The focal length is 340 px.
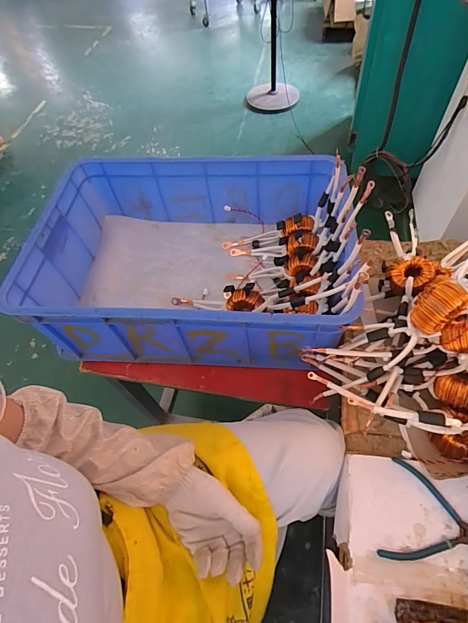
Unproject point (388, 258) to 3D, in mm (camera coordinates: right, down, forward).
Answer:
(338, -117, 734)

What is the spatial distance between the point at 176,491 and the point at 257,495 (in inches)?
4.46

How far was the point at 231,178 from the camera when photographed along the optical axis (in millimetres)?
774

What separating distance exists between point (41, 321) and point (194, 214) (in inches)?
17.38

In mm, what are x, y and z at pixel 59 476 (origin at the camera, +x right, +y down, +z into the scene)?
(-133, 126, 271)

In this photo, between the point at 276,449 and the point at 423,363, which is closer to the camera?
the point at 276,449

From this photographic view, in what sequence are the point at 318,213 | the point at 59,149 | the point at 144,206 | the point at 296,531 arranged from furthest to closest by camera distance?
the point at 59,149, the point at 296,531, the point at 144,206, the point at 318,213

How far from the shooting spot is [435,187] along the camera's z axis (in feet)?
4.741

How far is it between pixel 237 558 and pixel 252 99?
2.722m

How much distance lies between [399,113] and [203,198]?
1.259 m

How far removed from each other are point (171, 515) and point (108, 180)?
2.316 ft

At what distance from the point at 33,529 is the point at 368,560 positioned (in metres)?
0.419

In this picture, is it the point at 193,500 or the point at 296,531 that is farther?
the point at 296,531

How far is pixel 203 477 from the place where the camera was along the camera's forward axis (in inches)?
17.82

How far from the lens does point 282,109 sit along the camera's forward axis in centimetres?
234.4

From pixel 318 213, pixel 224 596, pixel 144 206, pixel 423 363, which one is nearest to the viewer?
pixel 224 596

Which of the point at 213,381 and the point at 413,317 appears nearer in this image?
the point at 413,317

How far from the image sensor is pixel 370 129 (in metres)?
1.694

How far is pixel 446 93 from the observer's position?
1422 mm

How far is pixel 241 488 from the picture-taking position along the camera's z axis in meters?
0.478

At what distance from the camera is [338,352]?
54.0cm

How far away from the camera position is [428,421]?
18.12 inches

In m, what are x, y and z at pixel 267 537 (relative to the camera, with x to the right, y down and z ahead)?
(0.047, 0.312, 0.478)
